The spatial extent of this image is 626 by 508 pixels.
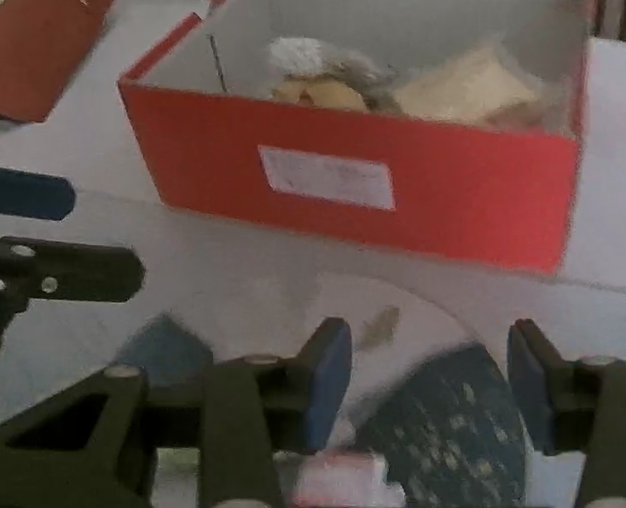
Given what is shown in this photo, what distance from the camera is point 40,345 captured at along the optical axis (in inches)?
15.38

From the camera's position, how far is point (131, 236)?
0.446 metres

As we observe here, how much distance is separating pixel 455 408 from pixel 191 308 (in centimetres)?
17.2

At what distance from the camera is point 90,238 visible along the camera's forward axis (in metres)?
0.452

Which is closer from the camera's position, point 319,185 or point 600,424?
point 600,424

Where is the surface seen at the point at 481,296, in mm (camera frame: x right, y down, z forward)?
(97, 25, 360)

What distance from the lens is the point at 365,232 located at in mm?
391

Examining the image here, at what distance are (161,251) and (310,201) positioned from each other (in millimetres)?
115

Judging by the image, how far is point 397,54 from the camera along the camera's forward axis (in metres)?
0.520

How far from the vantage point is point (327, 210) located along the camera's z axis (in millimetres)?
389

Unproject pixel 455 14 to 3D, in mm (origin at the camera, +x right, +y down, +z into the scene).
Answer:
(110, -190, 470)

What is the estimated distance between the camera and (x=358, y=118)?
12.48 inches

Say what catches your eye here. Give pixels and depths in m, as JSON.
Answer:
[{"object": "red lid", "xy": [20, 64], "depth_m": 0.598}, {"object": "red cardboard box", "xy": [361, 192], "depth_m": 0.363}]

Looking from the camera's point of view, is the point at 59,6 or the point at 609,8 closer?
the point at 59,6

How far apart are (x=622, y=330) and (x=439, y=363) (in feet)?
0.344

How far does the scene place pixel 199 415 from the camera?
9.3 cm

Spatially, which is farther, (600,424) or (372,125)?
(372,125)

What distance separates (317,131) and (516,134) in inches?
4.22
